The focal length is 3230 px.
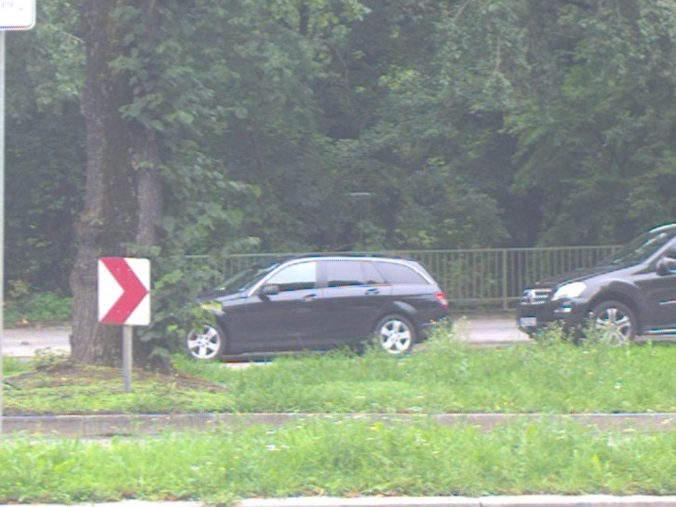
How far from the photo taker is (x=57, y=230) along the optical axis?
5515cm

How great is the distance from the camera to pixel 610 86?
62606 mm

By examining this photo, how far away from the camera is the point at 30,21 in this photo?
47950 millimetres

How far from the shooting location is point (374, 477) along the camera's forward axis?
1540 cm

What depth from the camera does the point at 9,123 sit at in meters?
51.9

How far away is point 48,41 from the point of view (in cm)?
4891

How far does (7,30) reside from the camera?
1968 inches

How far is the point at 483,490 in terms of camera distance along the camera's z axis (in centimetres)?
1528
